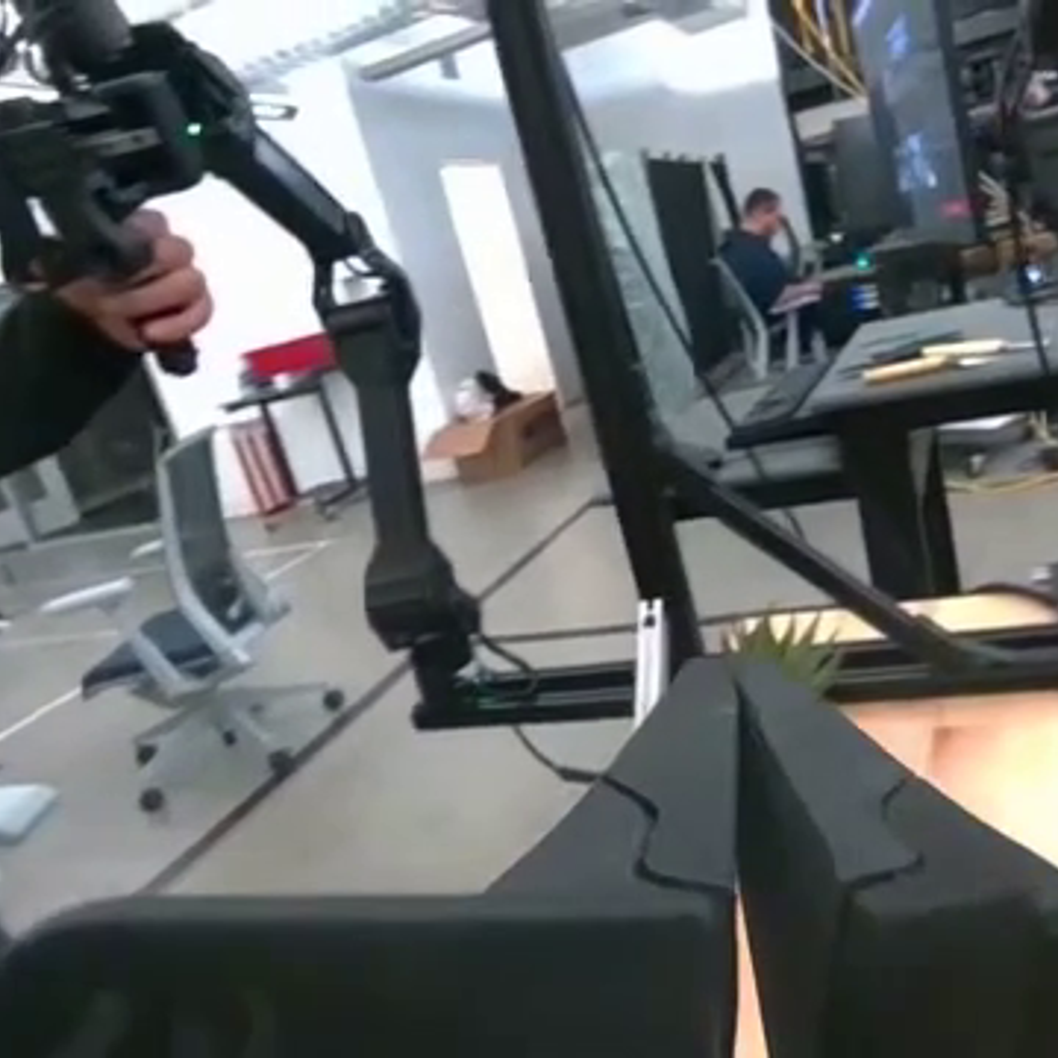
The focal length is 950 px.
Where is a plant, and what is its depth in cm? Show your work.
Position in the image: (800, 645)
Endpoints: (749, 623), (840, 664)
Apparent size = √((840 − 749)² + (664 − 623)²) = 100 px
Physical size ≈ 7.1 cm
Distance from the camera = focal length × physical size ÷ apparent size = 950 × 7.1 ÷ 100 = 67.5 cm
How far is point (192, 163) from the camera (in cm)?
64.5
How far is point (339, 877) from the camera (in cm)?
228.3
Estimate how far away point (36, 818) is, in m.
1.112
